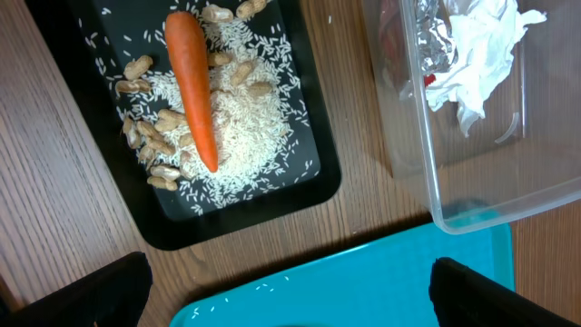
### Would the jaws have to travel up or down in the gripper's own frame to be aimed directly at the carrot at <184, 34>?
Move up.

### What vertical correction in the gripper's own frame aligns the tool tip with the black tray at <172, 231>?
It's 11.4 centimeters down.

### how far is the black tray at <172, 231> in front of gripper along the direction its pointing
About 16.0 centimeters, forward only.

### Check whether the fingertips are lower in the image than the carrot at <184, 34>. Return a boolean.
True.

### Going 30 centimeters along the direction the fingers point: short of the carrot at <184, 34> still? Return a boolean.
False

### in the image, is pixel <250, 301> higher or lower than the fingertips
In the image, pixel <250, 301> appears lower than the fingertips.

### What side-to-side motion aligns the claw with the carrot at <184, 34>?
Something like 8.3 centimeters left.

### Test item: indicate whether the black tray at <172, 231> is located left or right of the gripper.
Left, as far as I can tell.

